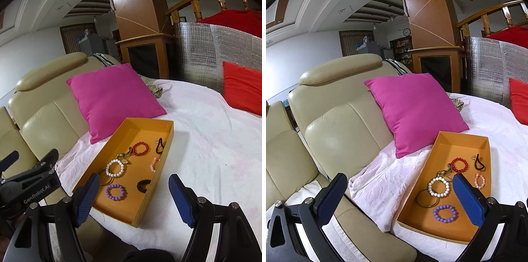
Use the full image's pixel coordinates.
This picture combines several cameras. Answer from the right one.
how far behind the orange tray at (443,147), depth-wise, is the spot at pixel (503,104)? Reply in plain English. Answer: How much farther the spot at pixel (503,104) is than the orange tray at (443,147) from the camera: 33.6 cm.
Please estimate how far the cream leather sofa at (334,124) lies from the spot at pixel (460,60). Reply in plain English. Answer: Going straight from the cream leather sofa at (334,124) to the spot at pixel (460,60) covers 96.4 cm.
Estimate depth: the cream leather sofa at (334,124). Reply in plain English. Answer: The cream leather sofa at (334,124) is at a depth of 44.2 cm.
